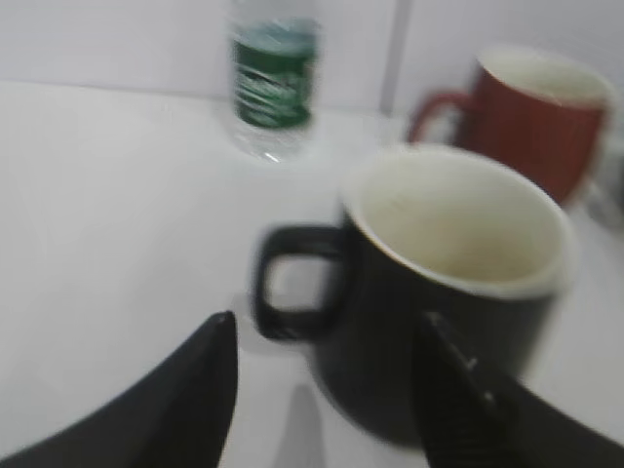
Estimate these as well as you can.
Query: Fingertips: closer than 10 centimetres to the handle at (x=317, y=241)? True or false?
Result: true
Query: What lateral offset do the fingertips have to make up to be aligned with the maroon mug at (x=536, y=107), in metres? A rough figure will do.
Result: right by 0.12 metres
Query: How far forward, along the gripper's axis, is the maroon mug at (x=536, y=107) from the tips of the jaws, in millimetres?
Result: 179 millimetres
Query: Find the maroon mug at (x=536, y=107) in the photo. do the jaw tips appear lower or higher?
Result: lower
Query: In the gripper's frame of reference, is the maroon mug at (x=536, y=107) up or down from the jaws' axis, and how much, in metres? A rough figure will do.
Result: up by 0.04 metres
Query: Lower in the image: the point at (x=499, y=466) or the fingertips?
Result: the point at (x=499, y=466)
